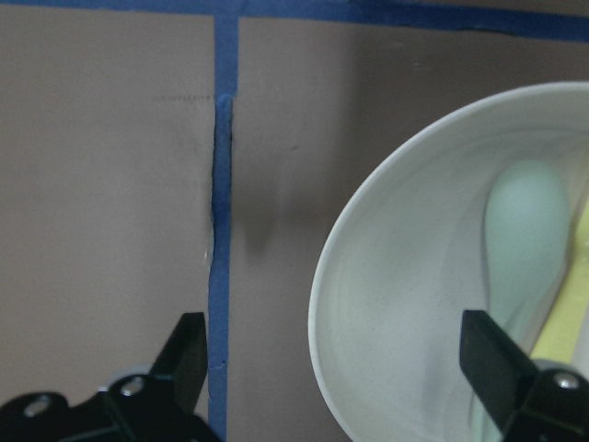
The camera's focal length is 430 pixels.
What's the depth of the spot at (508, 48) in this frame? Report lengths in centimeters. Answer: 18.3
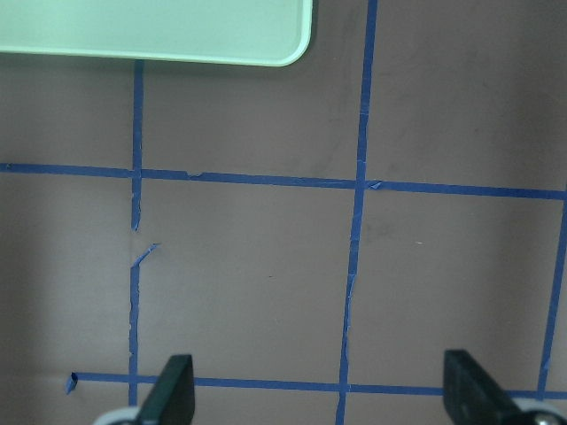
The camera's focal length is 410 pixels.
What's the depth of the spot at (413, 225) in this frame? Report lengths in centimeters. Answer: 46.1
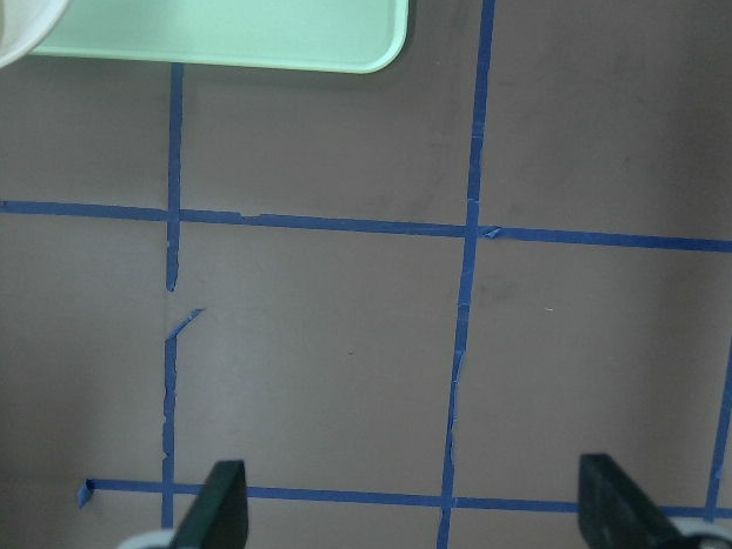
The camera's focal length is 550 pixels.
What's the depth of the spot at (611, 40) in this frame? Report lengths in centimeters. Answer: 43.0
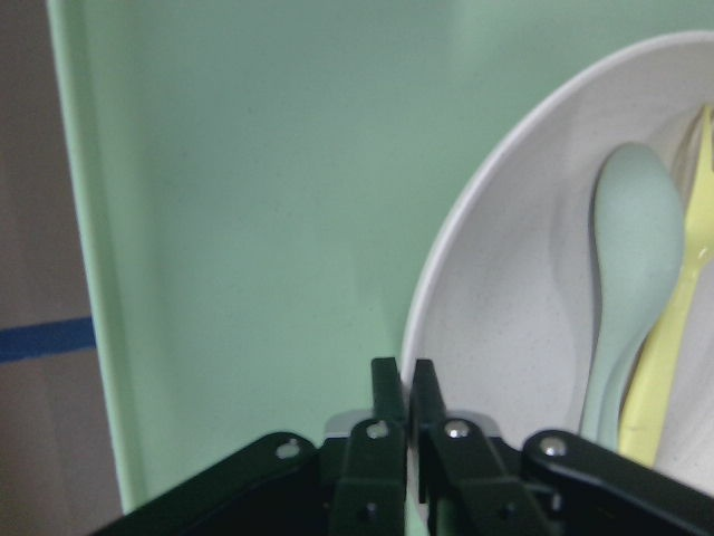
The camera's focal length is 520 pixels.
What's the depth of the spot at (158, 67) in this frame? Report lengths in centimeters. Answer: 13.3
